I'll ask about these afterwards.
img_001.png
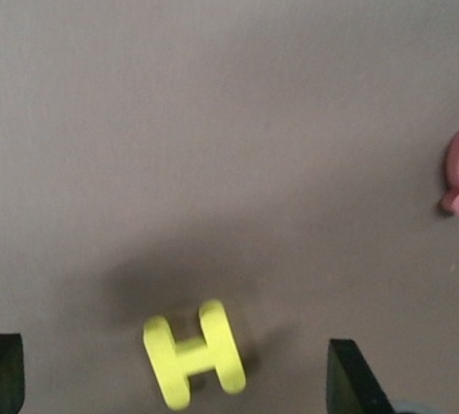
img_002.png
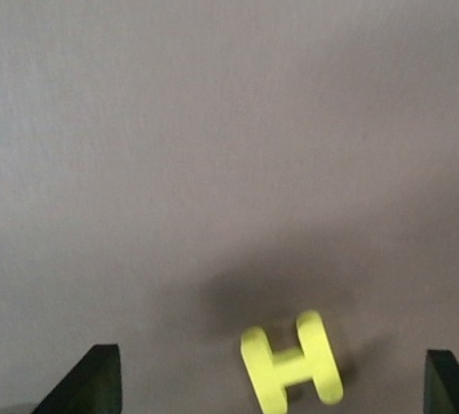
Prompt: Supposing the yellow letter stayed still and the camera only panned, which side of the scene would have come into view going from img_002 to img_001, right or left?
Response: right

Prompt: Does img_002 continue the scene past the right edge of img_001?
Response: no

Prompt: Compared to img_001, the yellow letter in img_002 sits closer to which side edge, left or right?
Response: right

